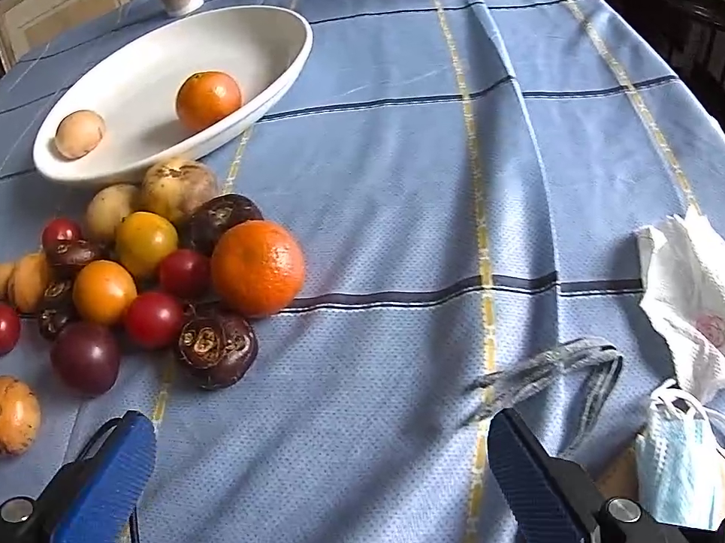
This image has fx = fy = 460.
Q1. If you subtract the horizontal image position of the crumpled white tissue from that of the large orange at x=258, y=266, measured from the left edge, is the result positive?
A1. no

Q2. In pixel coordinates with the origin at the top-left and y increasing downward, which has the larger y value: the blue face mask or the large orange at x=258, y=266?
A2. the blue face mask

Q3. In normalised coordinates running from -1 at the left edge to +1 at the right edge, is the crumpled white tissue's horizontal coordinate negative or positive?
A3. positive

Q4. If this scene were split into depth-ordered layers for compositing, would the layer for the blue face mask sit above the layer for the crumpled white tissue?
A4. yes

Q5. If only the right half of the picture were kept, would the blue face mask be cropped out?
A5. no

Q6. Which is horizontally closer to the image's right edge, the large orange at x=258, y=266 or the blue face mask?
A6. the blue face mask

